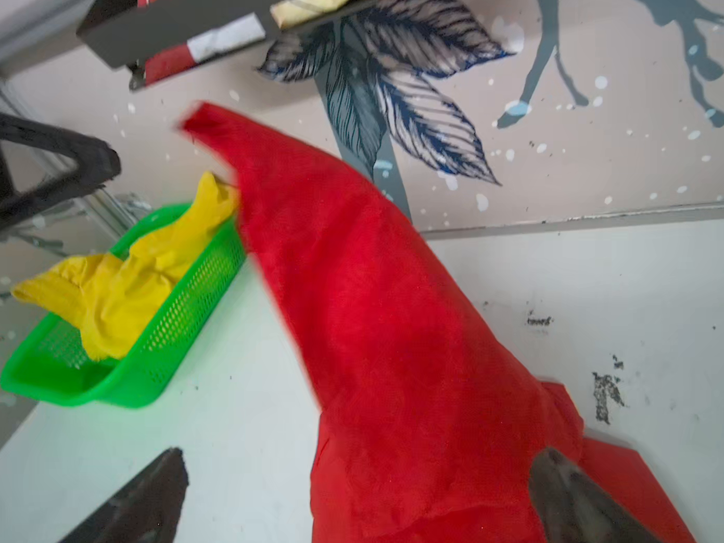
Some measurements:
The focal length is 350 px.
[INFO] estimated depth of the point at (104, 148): 15.6cm
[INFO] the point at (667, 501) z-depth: 26.7cm
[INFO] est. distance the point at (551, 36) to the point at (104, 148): 43.4cm
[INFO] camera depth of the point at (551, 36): 37.7cm
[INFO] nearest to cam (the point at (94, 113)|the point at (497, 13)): the point at (497, 13)
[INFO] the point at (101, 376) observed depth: 58.1cm
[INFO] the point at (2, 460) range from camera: 53.2cm
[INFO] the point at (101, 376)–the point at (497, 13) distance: 74.7cm
